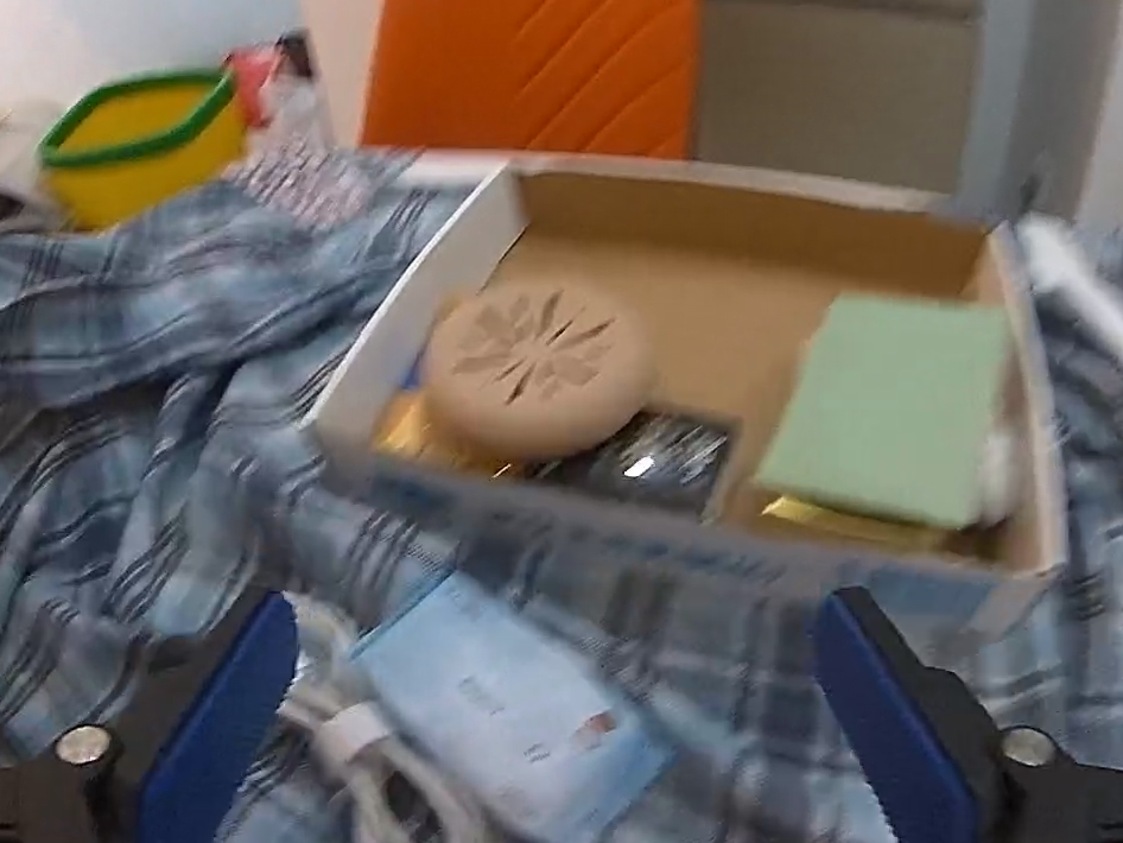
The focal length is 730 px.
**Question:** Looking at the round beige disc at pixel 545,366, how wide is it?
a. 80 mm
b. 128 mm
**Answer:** a.

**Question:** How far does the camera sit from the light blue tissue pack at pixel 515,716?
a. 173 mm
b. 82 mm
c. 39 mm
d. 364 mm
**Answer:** a.

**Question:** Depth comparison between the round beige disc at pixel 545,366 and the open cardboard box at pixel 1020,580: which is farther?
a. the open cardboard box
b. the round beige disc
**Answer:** b.

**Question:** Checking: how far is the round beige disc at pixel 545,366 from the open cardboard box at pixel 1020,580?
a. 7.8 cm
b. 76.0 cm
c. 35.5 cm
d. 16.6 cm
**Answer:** d.

